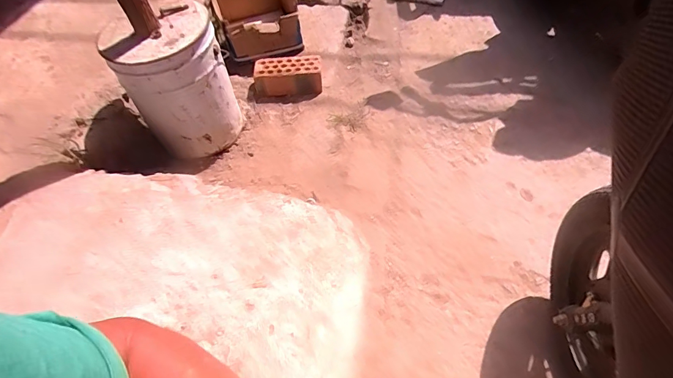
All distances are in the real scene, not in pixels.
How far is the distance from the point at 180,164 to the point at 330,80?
693 millimetres

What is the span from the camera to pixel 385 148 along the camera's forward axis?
130.1 cm

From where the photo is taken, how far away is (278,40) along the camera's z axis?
1.590 m

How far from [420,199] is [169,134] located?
0.737 meters

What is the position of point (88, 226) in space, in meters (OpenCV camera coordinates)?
(-0.578, 0.086, 0.960)

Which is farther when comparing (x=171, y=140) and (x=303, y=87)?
(x=303, y=87)

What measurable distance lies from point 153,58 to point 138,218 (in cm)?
38.7

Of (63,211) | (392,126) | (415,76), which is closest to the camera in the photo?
(63,211)

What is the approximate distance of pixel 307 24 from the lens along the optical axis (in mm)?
1773

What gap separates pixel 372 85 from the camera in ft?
5.127

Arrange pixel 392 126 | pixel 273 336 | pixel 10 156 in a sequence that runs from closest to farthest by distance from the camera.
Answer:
pixel 273 336 → pixel 10 156 → pixel 392 126

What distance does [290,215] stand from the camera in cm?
106.9

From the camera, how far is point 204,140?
1209mm

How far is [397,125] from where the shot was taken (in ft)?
4.564

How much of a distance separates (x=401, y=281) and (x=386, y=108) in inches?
25.88

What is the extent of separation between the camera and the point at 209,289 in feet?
2.999

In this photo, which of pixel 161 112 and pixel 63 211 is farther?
pixel 161 112

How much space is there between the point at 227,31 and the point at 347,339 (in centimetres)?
115.2

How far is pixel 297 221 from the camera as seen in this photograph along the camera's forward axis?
41.69 inches

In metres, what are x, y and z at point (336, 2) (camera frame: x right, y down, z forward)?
(-0.001, -0.886, 1.958)

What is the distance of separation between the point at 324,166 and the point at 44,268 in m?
0.733

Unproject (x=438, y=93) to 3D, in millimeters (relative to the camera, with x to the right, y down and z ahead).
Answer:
(375, -348, 1505)

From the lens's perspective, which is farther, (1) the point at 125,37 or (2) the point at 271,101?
(2) the point at 271,101
